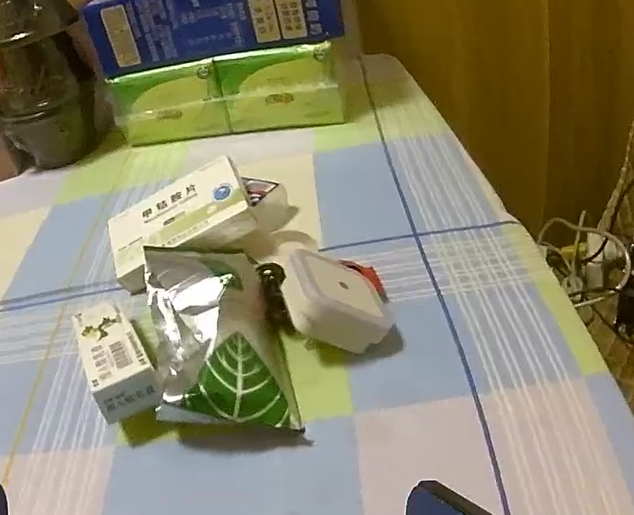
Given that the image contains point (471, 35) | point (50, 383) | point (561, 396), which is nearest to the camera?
point (561, 396)

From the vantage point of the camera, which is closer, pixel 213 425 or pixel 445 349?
pixel 213 425

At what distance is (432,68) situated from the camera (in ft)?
2.911

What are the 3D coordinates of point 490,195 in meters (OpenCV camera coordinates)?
(0.156, -0.057, 0.531)

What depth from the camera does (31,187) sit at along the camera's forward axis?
686 millimetres

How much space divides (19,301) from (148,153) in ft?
0.870

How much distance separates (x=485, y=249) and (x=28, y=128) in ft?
1.745

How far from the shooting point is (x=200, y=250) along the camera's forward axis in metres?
0.475

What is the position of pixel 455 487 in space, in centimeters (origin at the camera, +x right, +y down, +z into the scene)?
(7.7, 11.8, 30.2)

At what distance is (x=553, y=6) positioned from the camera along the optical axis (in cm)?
85.2

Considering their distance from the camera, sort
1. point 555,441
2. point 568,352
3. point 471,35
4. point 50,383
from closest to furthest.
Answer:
point 555,441, point 568,352, point 50,383, point 471,35

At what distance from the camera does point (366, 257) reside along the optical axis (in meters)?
0.480

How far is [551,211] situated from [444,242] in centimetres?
67.3

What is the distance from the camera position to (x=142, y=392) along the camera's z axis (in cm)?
33.9

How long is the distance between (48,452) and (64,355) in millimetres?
96

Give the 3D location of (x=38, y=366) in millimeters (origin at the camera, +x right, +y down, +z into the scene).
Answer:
(-210, 80, 424)

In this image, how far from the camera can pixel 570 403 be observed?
0.336 metres

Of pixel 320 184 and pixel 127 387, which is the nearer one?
pixel 127 387

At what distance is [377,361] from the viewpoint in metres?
0.387

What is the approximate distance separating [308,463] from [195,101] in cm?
47.4

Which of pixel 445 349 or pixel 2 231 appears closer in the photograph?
pixel 445 349

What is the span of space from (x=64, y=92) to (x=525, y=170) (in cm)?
73.9

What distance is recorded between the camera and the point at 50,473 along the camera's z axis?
13.23 inches
